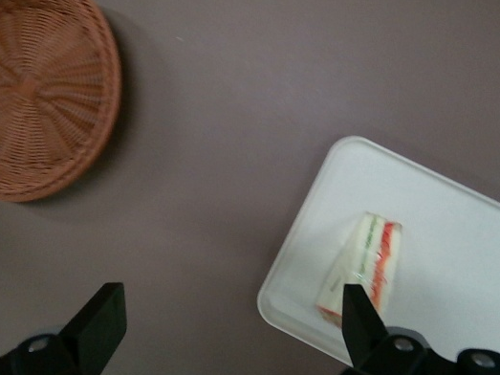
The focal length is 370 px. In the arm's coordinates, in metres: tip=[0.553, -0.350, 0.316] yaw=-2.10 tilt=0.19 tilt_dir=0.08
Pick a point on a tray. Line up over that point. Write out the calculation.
Tray: at (482, 278)
Spot straight below the gripper: (281, 207)
Error right in the image: about 0.245 m
Error up in the image: about -0.088 m
Image right, in the arm's axes = (cos(yaw), sin(yaw)) = (cos(-2.10), sin(-2.10)) = (-0.505, -0.863)
Image up, in the arm's axes = (-sin(yaw), cos(yaw)) = (0.863, -0.505)
Move = error right * image right + error up * image up = 0.245 * (-0.505, -0.863) + (-0.088) * (0.863, -0.505) = (-0.200, -0.167) m
New position = tip + move = (0.553, -0.350) + (-0.200, -0.167) = (0.353, -0.517) m
Length of the move = sqrt((-0.200)^2 + (-0.167)^2) = 0.261 m
Already lined up (within 0.02 m)? 0.261 >= 0.02, so no
